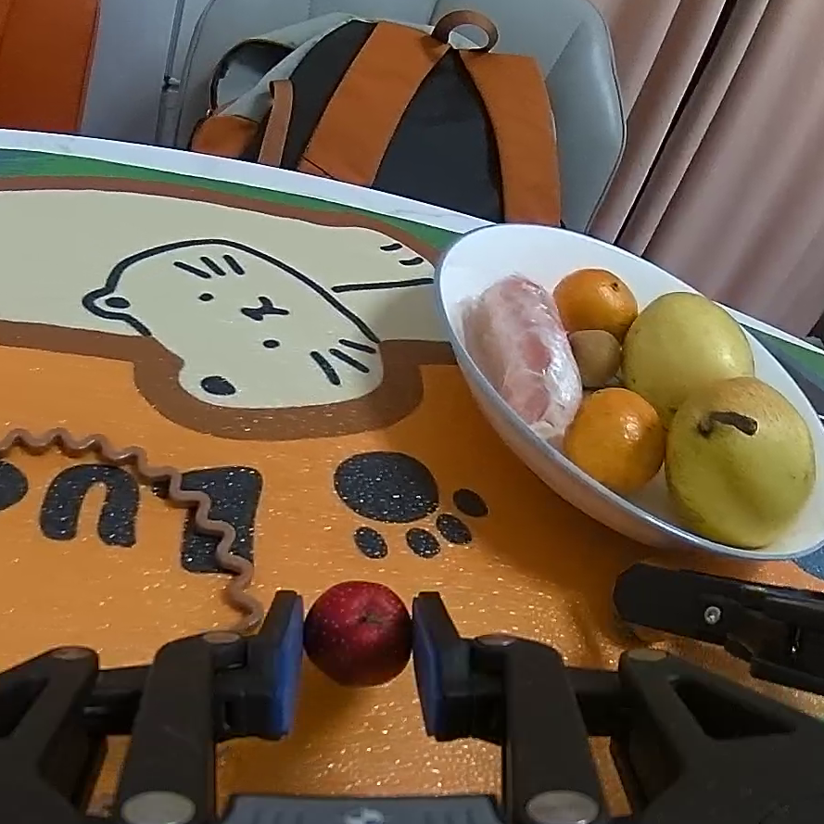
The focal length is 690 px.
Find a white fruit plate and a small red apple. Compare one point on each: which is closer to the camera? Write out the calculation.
White fruit plate: pixel (499, 251), depth: about 31.6 cm
Small red apple: pixel (360, 640), depth: about 13.8 cm
Depths: 13.8 < 31.6
Closer to the camera: small red apple
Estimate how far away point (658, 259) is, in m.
1.620
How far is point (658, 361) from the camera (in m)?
0.268
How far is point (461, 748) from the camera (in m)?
0.177
